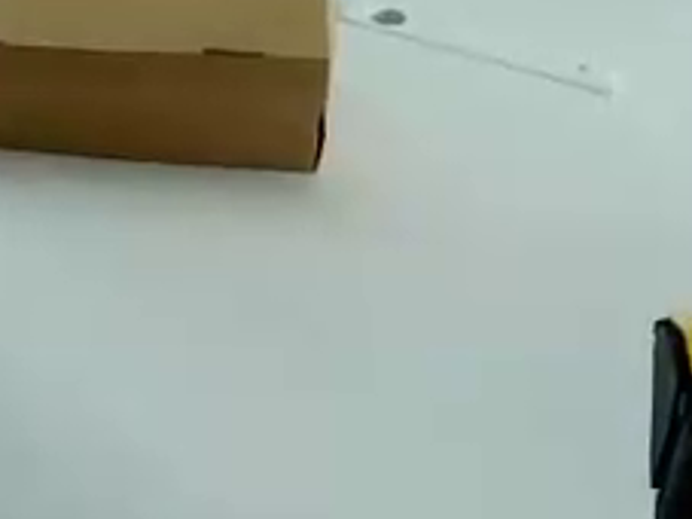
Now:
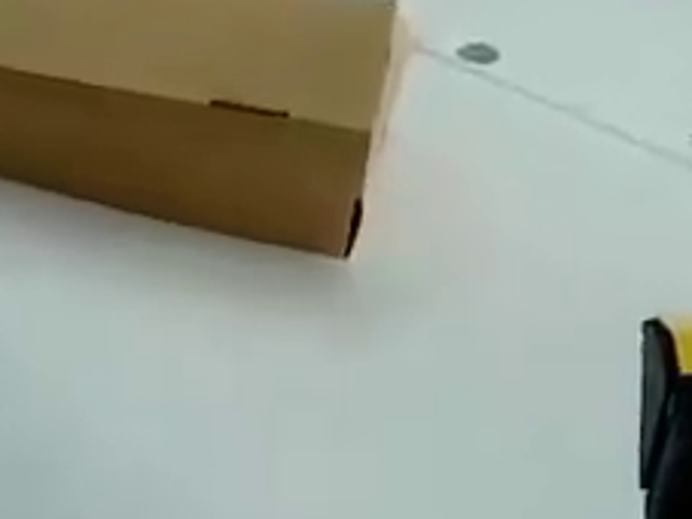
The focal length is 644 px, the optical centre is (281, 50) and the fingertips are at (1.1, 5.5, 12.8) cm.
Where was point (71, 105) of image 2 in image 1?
[76, 72]
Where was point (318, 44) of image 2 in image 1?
[272, 5]
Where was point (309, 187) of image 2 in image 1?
[280, 114]
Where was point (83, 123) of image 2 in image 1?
[92, 86]
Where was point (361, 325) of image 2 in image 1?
[335, 219]
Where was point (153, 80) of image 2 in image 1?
[146, 42]
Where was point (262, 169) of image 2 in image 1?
[238, 105]
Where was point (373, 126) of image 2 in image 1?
[330, 58]
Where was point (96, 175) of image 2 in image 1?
[91, 133]
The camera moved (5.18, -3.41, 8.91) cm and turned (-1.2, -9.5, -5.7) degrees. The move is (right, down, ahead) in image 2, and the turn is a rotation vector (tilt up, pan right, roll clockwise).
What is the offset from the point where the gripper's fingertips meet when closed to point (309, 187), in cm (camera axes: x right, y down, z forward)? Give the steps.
In image 1: (280, 114)
Lens distortion: small
Corrected for the turn = (280, 114) rotated by (1.2, 9.5, 5.7) degrees = (382, 106)
Disparity in y = 106 - 187 = -81 px
Pixels from centre = 106 - 50 = 56 px
Depth = (focal length * move down - pixels from centre * move ahead) / disparity = (644 * (-3.41) - 56 * 8.91) / (-81) = (-2196.04 - 498.96) / (-81) = -2695 / (-81) = 33.3 cm
Right of the camera = (x - centre x) * depth / focal length = (309 - 281) * 33.3 / 644 = 1.4 cm
Down from the camera = (y - centre y) * depth / focal length = (187 - 50) * 33.3 / 644 = 7.1 cm
From the fingertips = (right, down, depth) - fingertips = (1.4, 7.1, 33.3) - (1.1, 5.5, 12.8) = (0.3, 1.6, 20.5) cm
Between the fingers? no
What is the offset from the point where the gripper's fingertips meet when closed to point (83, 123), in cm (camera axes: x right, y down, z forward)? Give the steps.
In image 1: (92, 86)
Lens distortion: small
Corrected for the turn = (92, 86) rotated by (1.2, 9.5, 5.7) degrees = (202, 58)
Disparity in x = 202 - 83 = 119 px
Pixels from centre = 202 - 281 = -79 px
Depth = (focal length * move right - pixels from centre * move ahead) / disparity = (644 * 5.18 - (-79) * 8.91) / 119 = (3335.92 - (-703.89)) / 119 = 4039.81 / 119 = 33.9 cm
Right of the camera: about -10.8 cm
Down from the camera: about 4.0 cm
From the fingertips = (right, down, depth) - fingertips = (-10.8, 4.0, 33.9) - (1.1, 5.5, 12.8) = (-11.9, -1.5, 21.1) cm
Between the fingers? no
